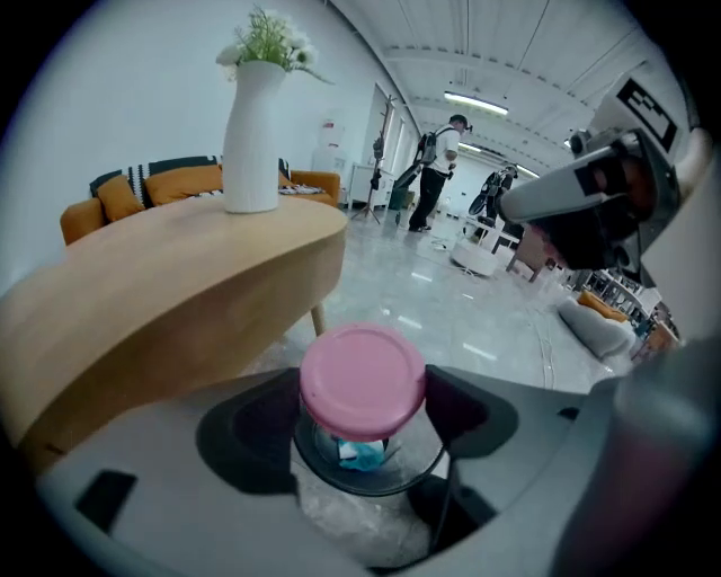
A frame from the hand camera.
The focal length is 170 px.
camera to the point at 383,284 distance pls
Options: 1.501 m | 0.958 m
0.958 m
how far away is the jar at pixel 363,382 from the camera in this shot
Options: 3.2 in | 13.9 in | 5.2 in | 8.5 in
3.2 in
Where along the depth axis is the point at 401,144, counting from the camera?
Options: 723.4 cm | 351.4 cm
351.4 cm
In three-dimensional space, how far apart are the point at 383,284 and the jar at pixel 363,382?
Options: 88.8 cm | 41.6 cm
88.8 cm
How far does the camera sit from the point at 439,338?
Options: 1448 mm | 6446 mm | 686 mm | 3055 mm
686 mm
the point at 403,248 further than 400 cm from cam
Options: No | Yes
No
